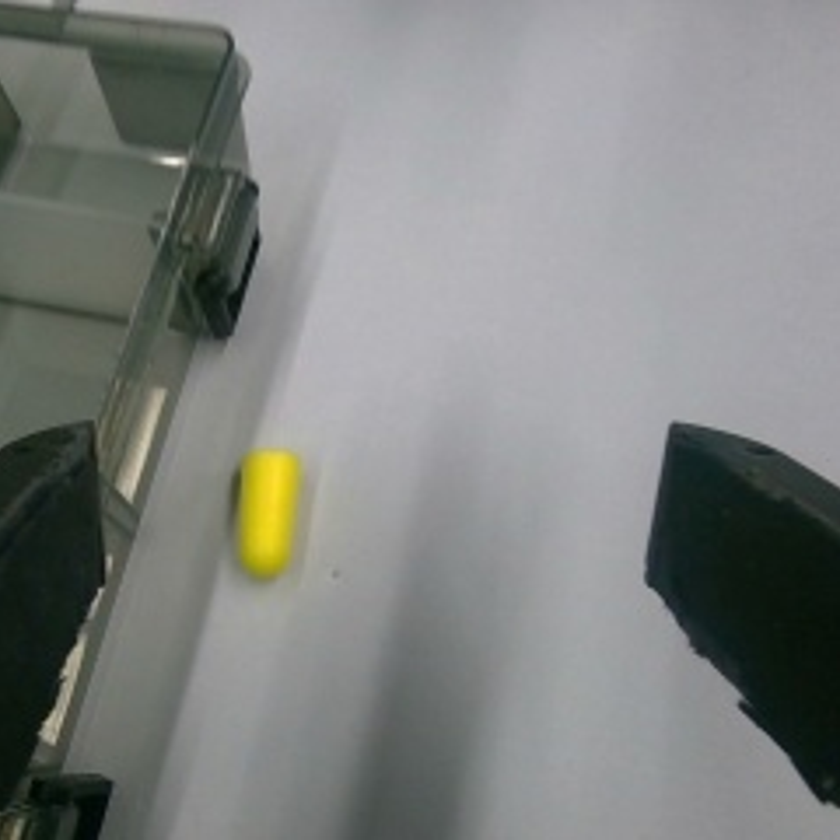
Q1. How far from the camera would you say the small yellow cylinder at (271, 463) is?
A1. 15 centimetres

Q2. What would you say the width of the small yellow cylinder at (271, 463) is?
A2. 1 centimetre

